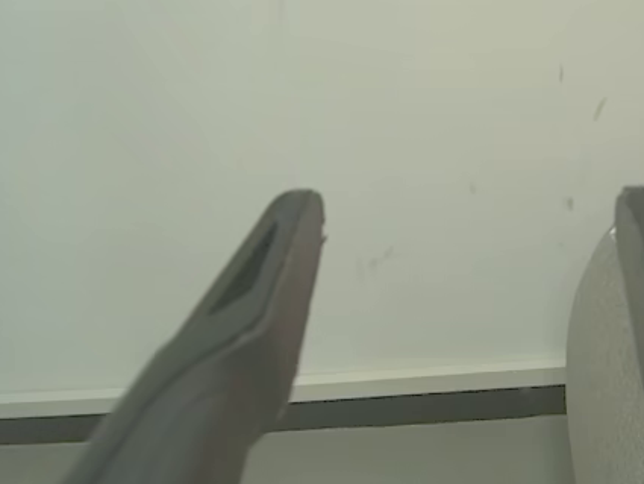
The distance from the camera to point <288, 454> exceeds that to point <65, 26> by 5 inches.
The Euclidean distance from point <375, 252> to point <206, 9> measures 10 inches.
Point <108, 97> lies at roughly 28 inches from the camera.
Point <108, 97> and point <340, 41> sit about 9 inches from each other.
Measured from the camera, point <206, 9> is 26 inches away.
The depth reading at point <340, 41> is 25 inches.
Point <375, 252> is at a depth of 29 inches.
